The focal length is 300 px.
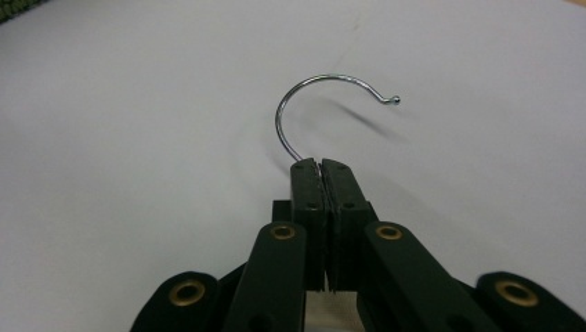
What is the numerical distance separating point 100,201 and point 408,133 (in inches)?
5.44

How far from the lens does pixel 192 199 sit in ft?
0.411

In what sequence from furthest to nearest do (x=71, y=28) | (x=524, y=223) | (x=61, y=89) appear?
(x=71, y=28)
(x=61, y=89)
(x=524, y=223)

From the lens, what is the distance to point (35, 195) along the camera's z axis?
12.9 centimetres

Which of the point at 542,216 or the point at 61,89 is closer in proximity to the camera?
the point at 542,216

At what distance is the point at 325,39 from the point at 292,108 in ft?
0.178

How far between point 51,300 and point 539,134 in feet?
0.685

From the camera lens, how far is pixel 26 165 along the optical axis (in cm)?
13.7

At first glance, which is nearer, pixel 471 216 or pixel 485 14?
pixel 471 216

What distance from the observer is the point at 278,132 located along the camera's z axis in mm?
140

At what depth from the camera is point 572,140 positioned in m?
0.131

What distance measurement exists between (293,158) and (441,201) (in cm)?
6.3

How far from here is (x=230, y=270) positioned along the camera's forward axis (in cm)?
10.9

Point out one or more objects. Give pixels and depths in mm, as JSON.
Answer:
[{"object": "metal hook", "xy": [326, 76], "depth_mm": 157}]

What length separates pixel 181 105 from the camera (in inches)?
5.96

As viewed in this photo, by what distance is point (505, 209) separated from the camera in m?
0.117

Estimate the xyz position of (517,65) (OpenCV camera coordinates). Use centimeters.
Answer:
(11.7, -5.2, 15.5)

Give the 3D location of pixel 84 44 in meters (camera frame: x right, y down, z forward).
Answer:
(-0.124, -0.072, 0.179)
